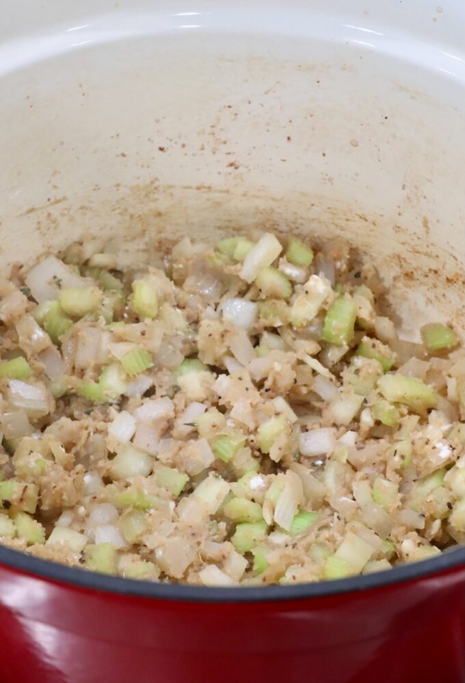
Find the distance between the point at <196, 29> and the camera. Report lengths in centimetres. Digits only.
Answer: 37.9
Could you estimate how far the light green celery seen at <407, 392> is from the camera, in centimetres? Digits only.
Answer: 39.2
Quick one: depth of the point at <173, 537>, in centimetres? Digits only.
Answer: 36.3
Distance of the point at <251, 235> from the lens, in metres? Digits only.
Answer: 0.429
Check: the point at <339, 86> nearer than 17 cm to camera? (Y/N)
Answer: N
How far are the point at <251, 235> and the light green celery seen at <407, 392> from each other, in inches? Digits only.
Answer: 3.1
